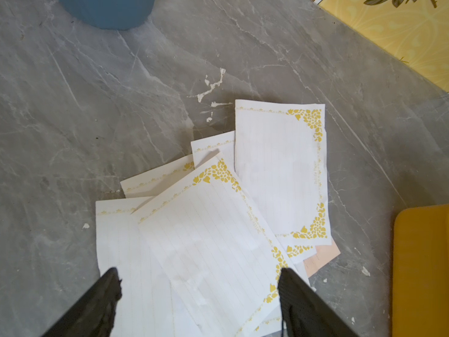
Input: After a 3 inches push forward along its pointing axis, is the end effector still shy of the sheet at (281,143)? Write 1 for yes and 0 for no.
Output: 1
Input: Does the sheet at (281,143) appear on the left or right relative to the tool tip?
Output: Right, I think.
